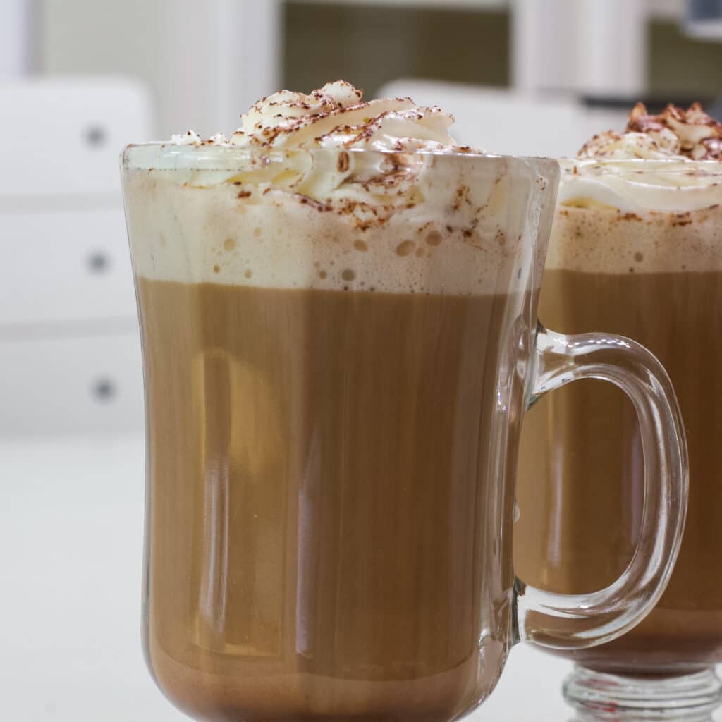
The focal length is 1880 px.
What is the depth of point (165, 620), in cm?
35.4
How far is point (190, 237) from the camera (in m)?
0.340
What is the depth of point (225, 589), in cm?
34.1
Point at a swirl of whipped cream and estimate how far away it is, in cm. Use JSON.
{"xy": [331, 149], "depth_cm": 32.7}
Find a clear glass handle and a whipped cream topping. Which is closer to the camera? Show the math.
Clear glass handle: at (658, 492), depth ≈ 36.2 cm
Whipped cream topping: at (335, 201), depth ≈ 32.9 cm
Comparison: 32.9 < 36.2
Closer to the camera: whipped cream topping
